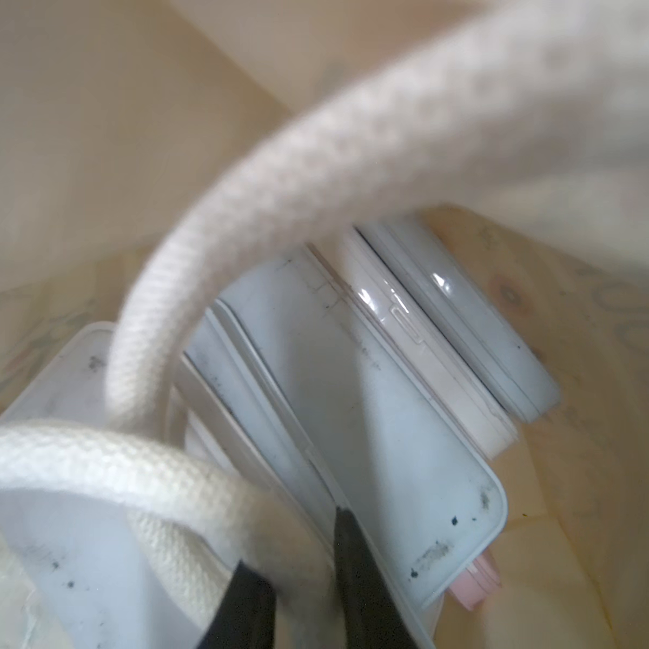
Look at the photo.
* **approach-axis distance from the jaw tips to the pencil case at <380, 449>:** 7.3 centimeters
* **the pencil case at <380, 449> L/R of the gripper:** right
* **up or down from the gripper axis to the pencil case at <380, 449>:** down
